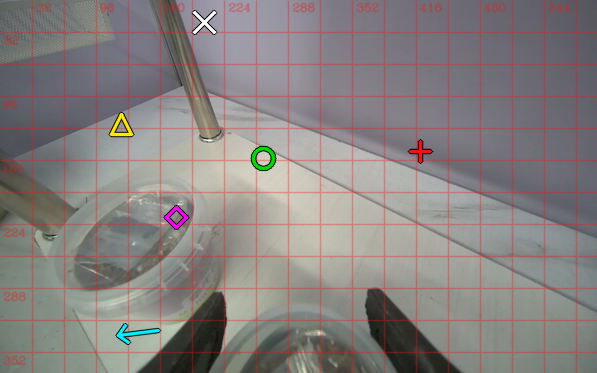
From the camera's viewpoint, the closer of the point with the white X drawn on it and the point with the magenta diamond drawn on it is the point with the magenta diamond drawn on it.
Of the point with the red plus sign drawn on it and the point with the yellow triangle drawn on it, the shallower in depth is the point with the red plus sign drawn on it.
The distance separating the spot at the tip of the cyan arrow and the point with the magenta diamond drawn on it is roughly 3 inches.
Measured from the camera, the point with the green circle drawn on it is 9 inches away.
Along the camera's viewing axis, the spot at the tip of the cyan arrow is 5 inches out.
